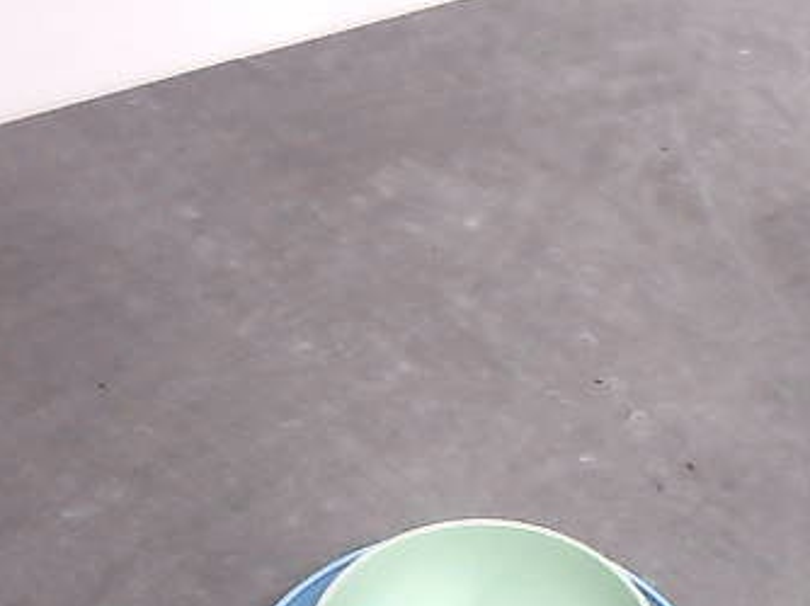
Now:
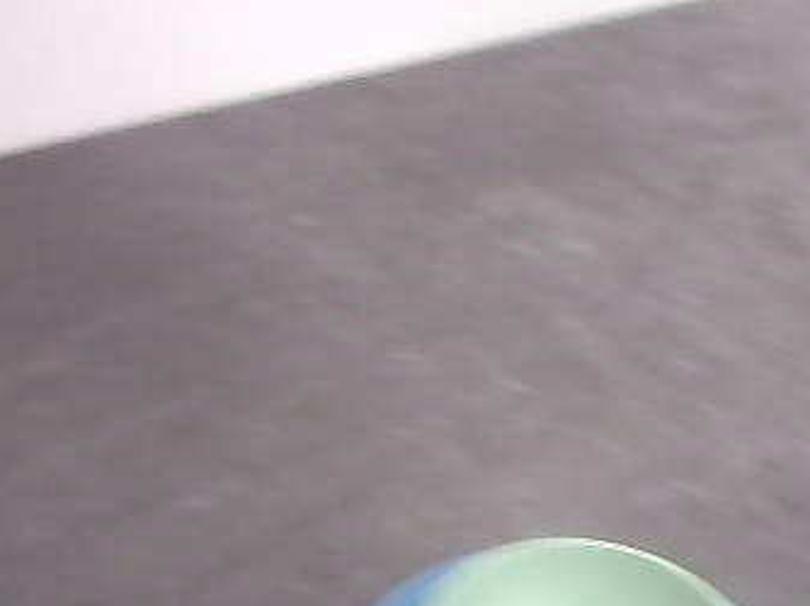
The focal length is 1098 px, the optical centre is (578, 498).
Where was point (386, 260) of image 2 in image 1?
[272, 248]
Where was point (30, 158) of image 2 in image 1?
out of view
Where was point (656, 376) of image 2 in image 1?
[552, 350]
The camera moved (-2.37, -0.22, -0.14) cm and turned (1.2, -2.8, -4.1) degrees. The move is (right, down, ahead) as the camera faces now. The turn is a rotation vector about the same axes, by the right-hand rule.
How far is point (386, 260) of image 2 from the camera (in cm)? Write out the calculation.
Match in image 1: (272, 248)
Lens distortion: small
With the camera's turn undone = (272, 248) rotated by (-1.2, 2.8, 4.1) degrees = (348, 256)
Disparity in x = 348 − 386 = -38 px
Pixels from centre = 348 − 578 = -230 px
Depth = (focal length × move right − pixels from centre × move ahead) ÷ disparity = (1098 × (-2.37) − (-230) × (-0.14)) ÷ (-38) = (-2602.26 − 32.2) ÷ (-38) = -2634.46 ÷ (-38) = 69.3 cm
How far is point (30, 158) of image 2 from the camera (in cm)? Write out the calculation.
Match in image 1: out of view, so can't triangulate
Depth by eye ≈ 73.1 cm
